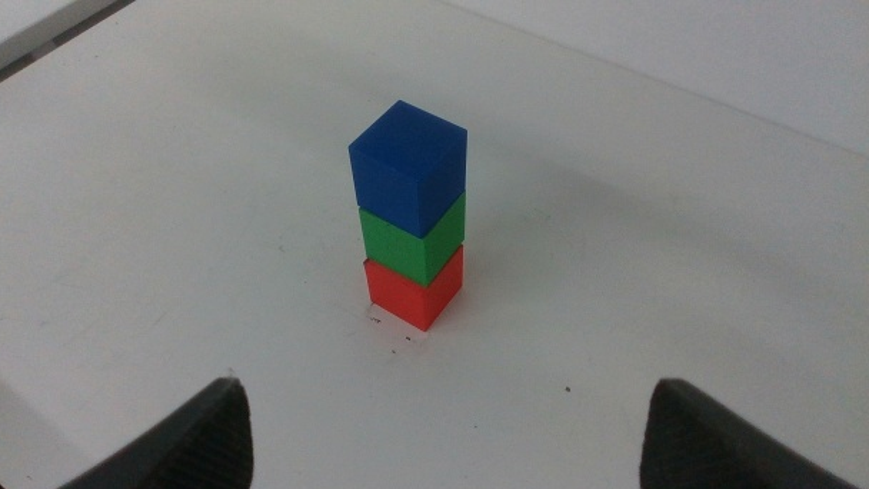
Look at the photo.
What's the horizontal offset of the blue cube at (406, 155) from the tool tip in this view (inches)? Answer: 0.4 inches to the left.
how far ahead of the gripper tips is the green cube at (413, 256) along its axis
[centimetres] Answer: 28.2 centimetres.
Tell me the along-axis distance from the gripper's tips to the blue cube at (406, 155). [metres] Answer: 0.259 metres.
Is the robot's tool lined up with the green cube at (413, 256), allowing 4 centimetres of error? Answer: No.
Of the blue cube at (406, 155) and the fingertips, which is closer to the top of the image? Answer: The blue cube at (406, 155).
